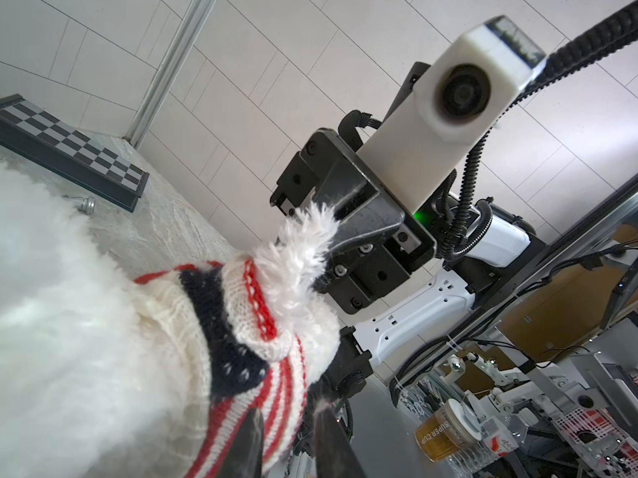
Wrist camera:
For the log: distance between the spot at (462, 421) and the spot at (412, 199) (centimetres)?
67.0 centimetres
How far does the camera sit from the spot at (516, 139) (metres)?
0.704 metres
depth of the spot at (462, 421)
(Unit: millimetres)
645 millimetres
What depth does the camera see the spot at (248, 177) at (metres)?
0.793 metres
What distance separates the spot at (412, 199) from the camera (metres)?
0.182 metres
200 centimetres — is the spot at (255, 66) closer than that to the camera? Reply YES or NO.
YES
